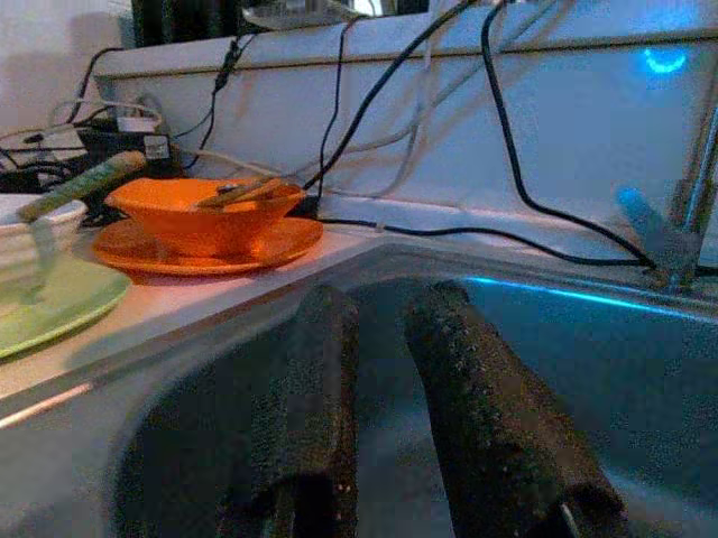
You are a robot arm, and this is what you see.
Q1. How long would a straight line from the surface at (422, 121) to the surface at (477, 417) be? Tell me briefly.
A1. Best guess: 0.450 m.

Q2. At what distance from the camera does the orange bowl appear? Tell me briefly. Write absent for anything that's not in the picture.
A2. Somewhere near 0.357 m.

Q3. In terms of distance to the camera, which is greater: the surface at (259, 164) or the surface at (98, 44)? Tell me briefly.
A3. It would be the surface at (98, 44).

